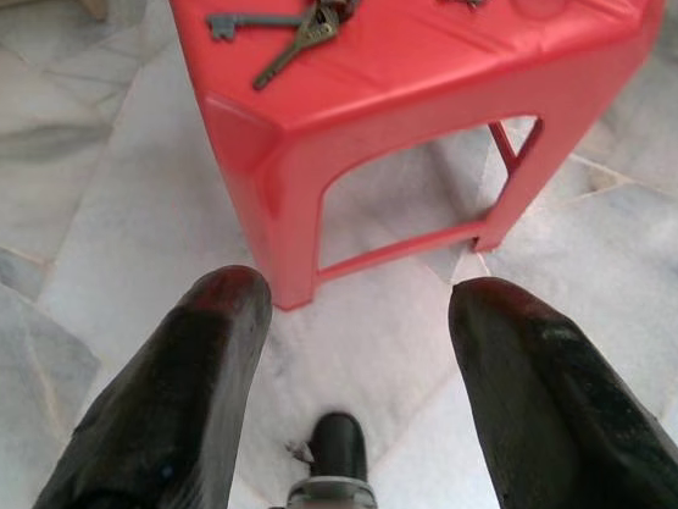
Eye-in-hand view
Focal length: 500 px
Could you estimate how far the spot at (671, 455) is from the camera?

Around 0.057 m

Could you estimate how far the spot at (624, 45) is from the camera?

Around 0.262 m

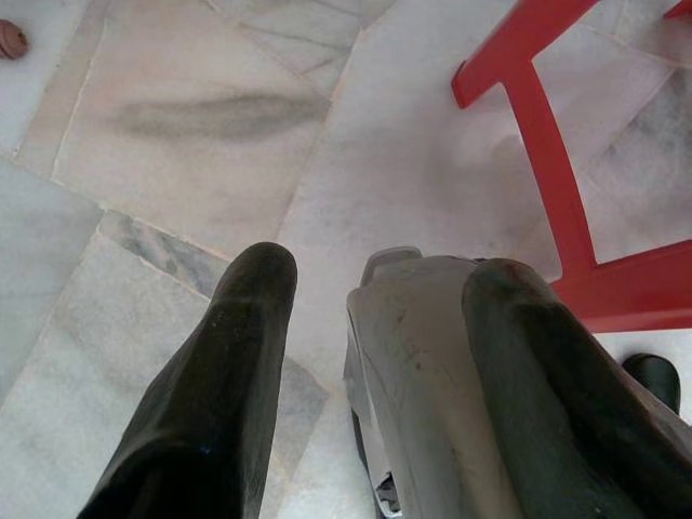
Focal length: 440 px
Could you estimate how far the spot at (615, 22) is from the camera?

Around 0.563 m

Could you estimate how far the spot at (51, 325) is from the camera?

Around 0.519 m

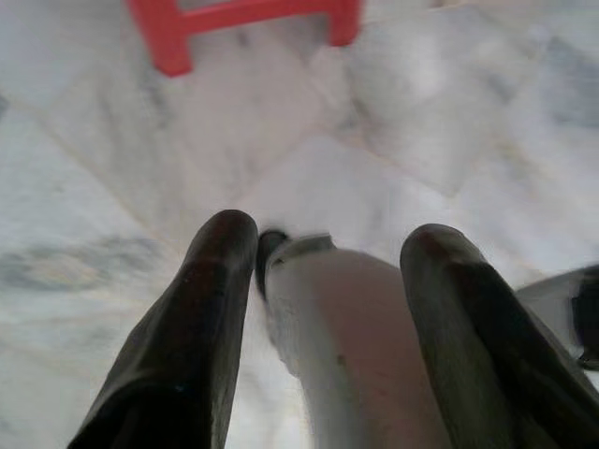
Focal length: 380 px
Could you estimate how far the spot at (198, 18) is from the camera?

Around 0.494 m

Could you estimate how far the spot at (109, 183) is from the camera?

Around 0.611 m

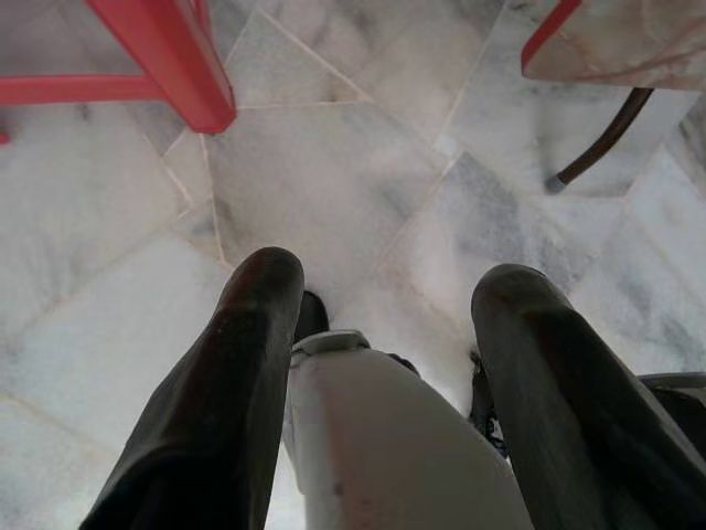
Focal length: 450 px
Could you estimate how far the spot at (624, 215) is from the camera?

Around 0.703 m

Could you estimate how far the spot at (684, 76) is from the camera?

Around 0.407 m

